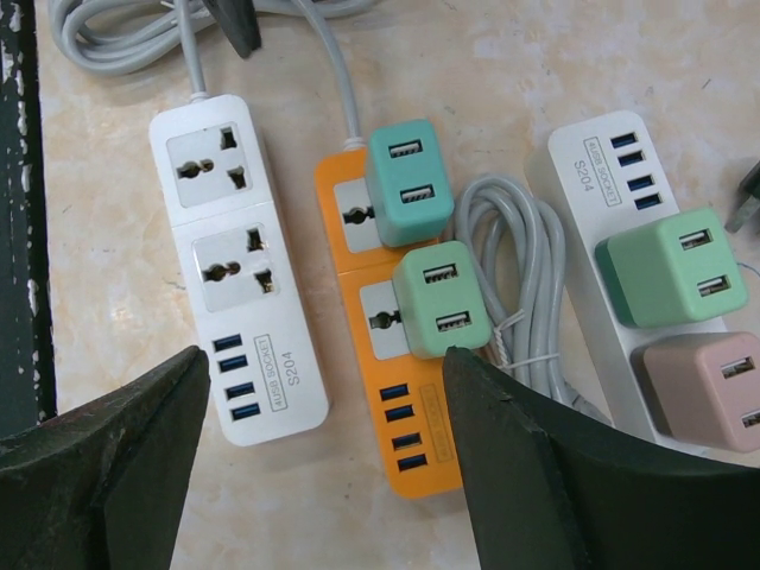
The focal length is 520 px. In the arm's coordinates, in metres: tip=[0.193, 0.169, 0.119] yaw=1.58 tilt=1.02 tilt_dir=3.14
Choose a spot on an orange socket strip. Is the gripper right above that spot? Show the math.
Orange socket strip: pixel (413, 438)
Where the gripper would land: (330, 362)
Gap right in the image ≈ 0.038 m
Gap up in the image ≈ -0.034 m
Image right, in the arm's axes = (cos(yaw), sin(yaw)) = (cos(1.58), sin(1.58)) = (-0.009, 1.000)
Image up, in the arm's axes = (-sin(yaw), cos(yaw)) = (-1.000, -0.009)
Move = gap right · image right + gap up · image up = 0.038 · (-0.009, 1.000) + (-0.034) · (-1.000, -0.009) = (0.034, 0.038) m
Target = tip + move = (0.193, 0.169) + (0.034, 0.038) = (0.227, 0.207) m
Length of the move = √(0.034² + 0.038²) = 0.051 m
Lined up (within 0.02 m)? 0.051 ≥ 0.02, so no
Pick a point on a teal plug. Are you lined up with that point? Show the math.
Teal plug: pixel (406, 172)
Where the gripper would land: (330, 362)
Gap right in the image ≈ 0.029 m
Gap up in the image ≈ 0.068 m
Image right, in the arm's axes = (cos(yaw), sin(yaw)) = (cos(1.58), sin(1.58)) = (-0.009, 1.000)
Image up, in the arm's axes = (-sin(yaw), cos(yaw)) = (-1.000, -0.009)
Move = gap right · image right + gap up · image up = 0.029 · (-0.009, 1.000) + 0.068 · (-1.000, -0.009) = (-0.068, 0.028) m
Target = tip + move = (0.193, 0.169) + (-0.068, 0.028) = (0.125, 0.197) m
Length of the move = √((-0.068)² + 0.028²) = 0.074 m
Lined up (within 0.02 m)? 0.074 ≥ 0.02, so no
